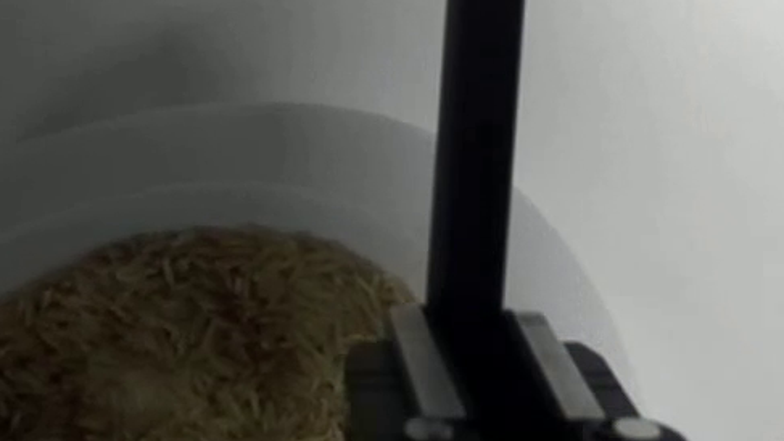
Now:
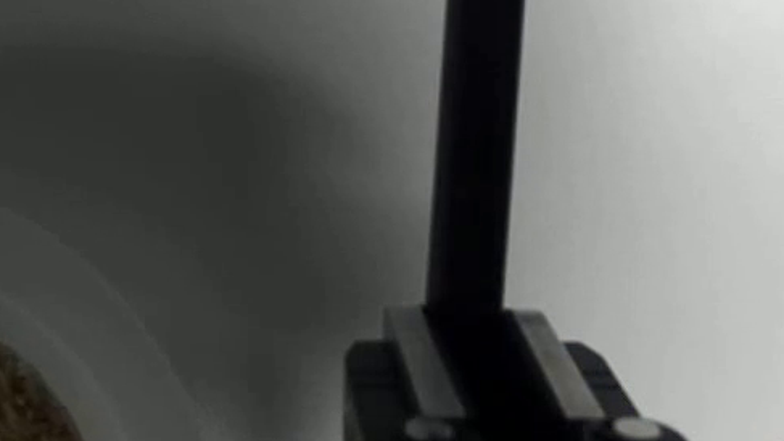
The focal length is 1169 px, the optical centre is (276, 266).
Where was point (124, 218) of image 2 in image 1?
hidden
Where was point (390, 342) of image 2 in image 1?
on the gripper
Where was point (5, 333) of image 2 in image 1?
[365, 248]
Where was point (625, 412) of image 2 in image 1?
on the gripper
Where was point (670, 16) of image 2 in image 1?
out of view
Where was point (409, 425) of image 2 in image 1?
on the gripper
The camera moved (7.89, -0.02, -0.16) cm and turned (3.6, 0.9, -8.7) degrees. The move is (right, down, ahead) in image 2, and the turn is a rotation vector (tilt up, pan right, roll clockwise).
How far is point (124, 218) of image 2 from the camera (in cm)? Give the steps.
In image 1: hidden, so can't triangulate
Depth by eye ~ 27.9 cm
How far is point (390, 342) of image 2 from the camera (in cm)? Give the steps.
In image 1: it moves with the camera, so can't triangulate
Depth by eye ~ 16.1 cm
